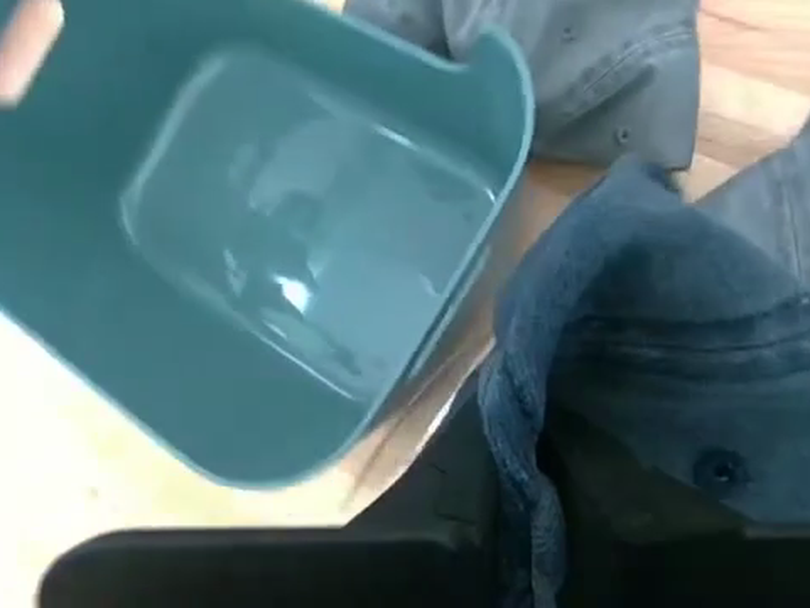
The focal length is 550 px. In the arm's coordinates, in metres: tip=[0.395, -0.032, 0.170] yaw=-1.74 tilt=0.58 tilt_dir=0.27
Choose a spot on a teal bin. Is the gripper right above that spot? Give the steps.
Teal bin: pixel (248, 254)
Where the gripper would land: (568, 404)
Gap right in the image ~ -0.184 m
Gap up in the image ~ 0.088 m
Image right, in the arm's axes = (cos(yaw), sin(yaw)) = (cos(-1.74), sin(-1.74)) = (-0.168, -0.986)
Image up, in the arm's axes = (-sin(yaw), cos(yaw)) = (0.986, -0.168)
Move = gap right * image right + gap up * image up = -0.184 * (-0.168, -0.986) + 0.088 * (0.986, -0.168) = (0.118, 0.167) m
Goal = tip + move = (0.395, -0.032) + (0.118, 0.167) = (0.513, 0.135) m
Distance to move = sqrt(0.118**2 + 0.167**2) = 0.204 m
Lined up (within 0.02 m)? 0.204 >= 0.02, so no
